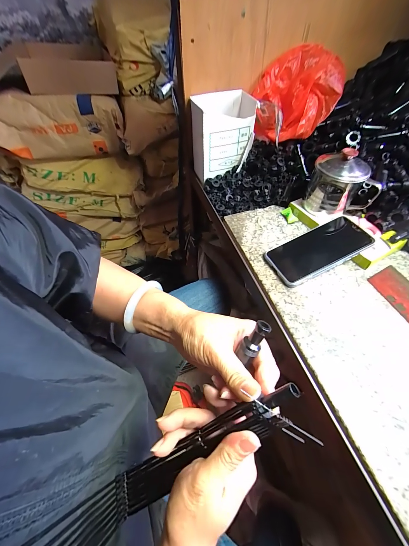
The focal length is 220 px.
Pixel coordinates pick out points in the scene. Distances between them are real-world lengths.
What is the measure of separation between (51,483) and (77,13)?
1524 millimetres

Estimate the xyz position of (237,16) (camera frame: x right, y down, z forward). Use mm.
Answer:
(61, -470, 411)

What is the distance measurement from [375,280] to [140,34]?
38.21 inches

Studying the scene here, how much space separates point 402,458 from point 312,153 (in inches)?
18.73

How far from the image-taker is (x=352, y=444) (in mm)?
226

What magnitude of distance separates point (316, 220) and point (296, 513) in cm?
72.6

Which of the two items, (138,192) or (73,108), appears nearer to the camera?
(73,108)

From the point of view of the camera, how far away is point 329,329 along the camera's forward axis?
29.6cm

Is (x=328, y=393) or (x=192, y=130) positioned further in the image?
(x=192, y=130)

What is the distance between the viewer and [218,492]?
168 millimetres

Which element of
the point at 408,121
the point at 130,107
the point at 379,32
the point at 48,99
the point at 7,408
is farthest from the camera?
the point at 130,107

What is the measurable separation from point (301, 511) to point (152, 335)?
696 millimetres

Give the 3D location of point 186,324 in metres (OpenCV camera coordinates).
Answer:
(-0.018, 0.052, 0.223)

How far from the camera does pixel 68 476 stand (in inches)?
6.41

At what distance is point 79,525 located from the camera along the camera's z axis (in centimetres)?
18.5

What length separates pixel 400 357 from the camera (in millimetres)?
274

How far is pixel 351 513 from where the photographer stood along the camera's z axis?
622 mm

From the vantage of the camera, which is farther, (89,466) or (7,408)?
(89,466)

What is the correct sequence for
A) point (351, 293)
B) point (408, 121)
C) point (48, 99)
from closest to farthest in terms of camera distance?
point (351, 293), point (408, 121), point (48, 99)

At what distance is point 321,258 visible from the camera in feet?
1.13

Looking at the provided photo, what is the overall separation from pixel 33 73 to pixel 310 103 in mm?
1022

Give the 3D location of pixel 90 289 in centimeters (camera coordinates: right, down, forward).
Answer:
(-13.8, 1.9, 27.0)

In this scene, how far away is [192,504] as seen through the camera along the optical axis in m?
0.17
